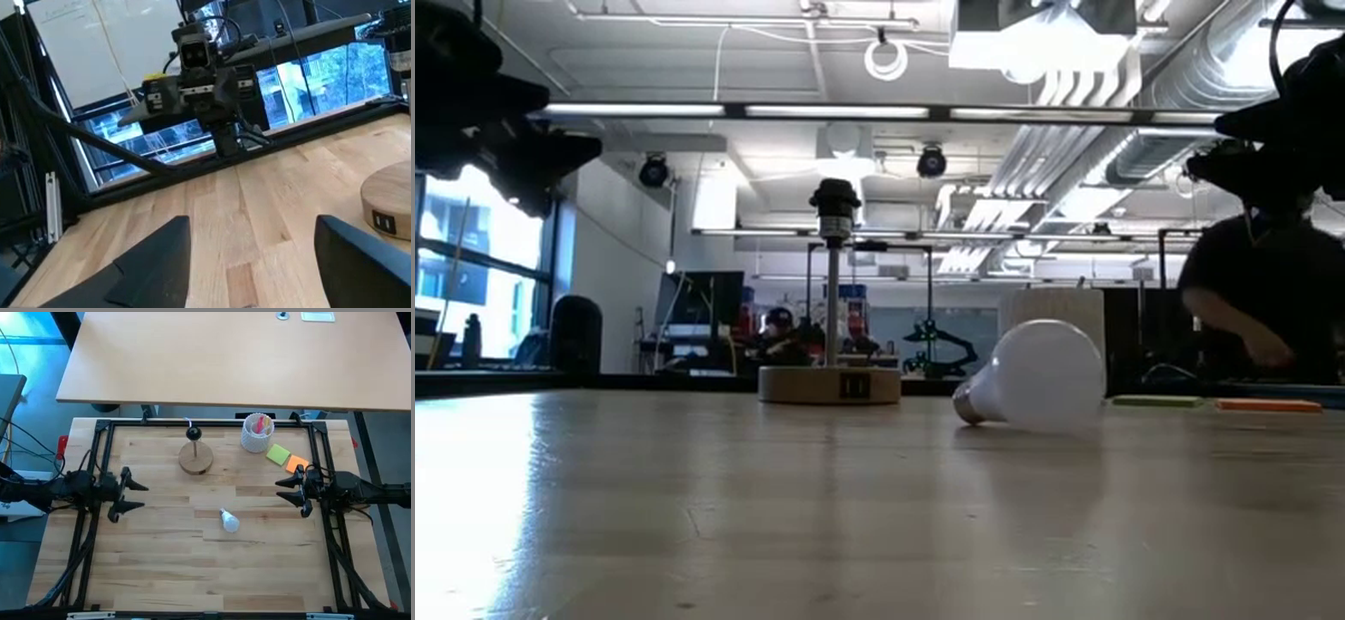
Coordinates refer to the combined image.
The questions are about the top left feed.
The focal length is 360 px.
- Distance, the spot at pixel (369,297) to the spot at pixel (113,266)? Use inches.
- They're about 2.1 in apart.
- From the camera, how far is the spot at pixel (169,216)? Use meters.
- 0.627 m.
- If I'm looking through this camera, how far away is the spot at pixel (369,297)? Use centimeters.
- Maybe 7.1 cm.
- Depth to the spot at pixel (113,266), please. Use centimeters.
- The spot at pixel (113,266) sits about 7.3 cm away.
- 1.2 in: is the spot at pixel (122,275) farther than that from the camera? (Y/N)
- Y
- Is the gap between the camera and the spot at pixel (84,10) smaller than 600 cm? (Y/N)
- Y
